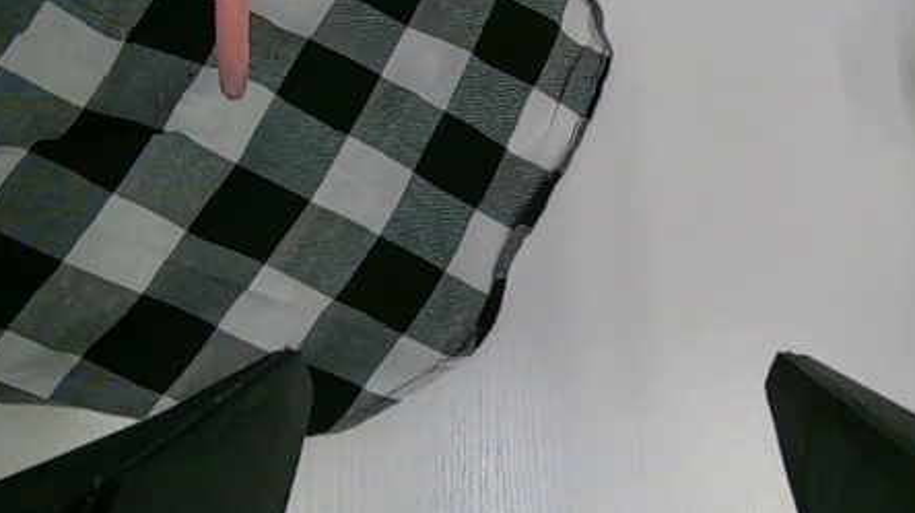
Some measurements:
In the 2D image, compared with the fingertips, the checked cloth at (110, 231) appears higher.
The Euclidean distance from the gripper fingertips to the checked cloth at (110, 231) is 0.30 m.
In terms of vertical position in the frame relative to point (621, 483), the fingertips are further up.
